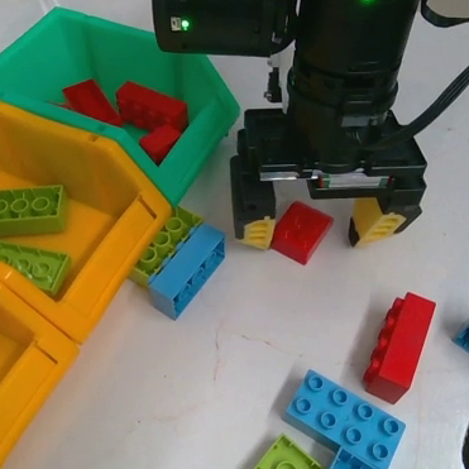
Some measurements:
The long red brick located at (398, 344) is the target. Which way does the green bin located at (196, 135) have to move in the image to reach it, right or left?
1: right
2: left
1
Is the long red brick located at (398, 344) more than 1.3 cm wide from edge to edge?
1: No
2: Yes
2
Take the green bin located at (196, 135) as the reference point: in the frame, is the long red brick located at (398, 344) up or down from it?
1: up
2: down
2
